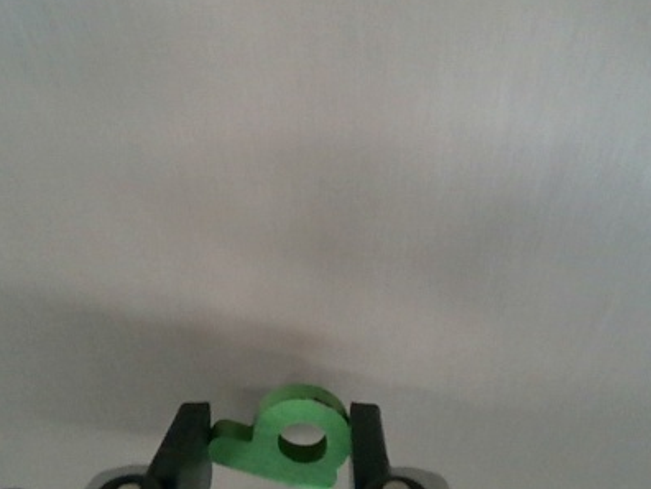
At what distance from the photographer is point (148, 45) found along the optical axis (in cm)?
14.9

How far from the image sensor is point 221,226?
0.530 feet

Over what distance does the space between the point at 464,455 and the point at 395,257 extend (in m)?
0.063

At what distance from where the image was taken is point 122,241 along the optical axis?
0.161m

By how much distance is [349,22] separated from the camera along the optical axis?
15.1cm

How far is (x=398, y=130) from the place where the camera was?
159mm

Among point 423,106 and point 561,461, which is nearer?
point 423,106

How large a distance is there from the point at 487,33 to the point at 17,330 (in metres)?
0.141

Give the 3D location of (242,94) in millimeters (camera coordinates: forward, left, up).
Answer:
(154, 20, 36)

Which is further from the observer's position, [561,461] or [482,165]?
[561,461]

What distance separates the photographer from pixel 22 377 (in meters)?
0.168

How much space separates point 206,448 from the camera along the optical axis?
0.154m

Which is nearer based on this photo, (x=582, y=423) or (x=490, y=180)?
(x=490, y=180)

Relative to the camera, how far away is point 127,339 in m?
0.167

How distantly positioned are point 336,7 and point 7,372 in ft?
0.414

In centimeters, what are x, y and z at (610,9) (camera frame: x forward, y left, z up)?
(15.5, -7.0, 5.8)

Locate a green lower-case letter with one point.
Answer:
(293, 438)
